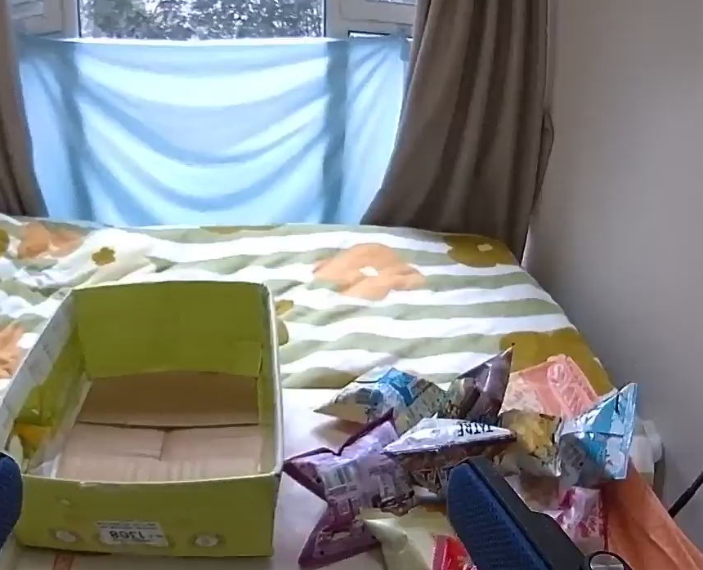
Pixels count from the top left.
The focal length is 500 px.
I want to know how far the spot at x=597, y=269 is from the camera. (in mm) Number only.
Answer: 1368
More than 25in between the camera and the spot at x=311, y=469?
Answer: nope
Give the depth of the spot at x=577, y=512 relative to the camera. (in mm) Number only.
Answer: 469
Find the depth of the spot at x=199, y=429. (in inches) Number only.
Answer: 22.6
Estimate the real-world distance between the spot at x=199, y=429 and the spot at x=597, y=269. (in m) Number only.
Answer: 1.234
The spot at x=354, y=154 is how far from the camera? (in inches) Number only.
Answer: 70.4
